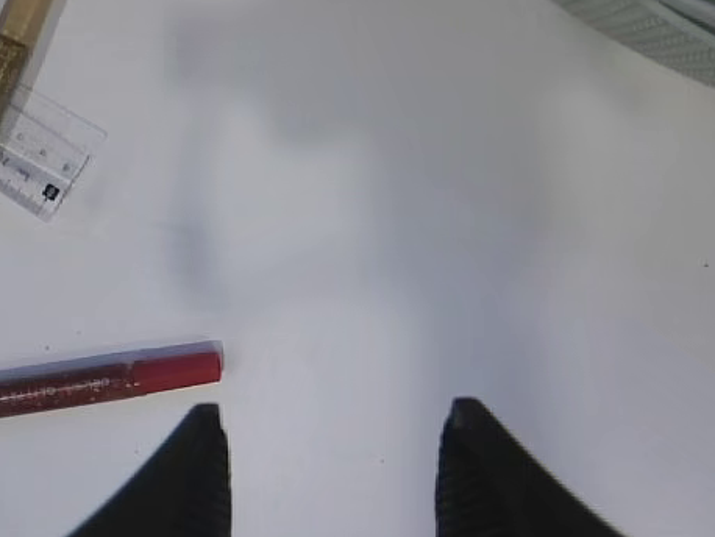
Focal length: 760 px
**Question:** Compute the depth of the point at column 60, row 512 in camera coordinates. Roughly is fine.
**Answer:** 12in

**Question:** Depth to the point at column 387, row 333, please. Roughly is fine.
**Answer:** 12in

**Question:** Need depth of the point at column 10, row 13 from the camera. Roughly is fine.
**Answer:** 11in

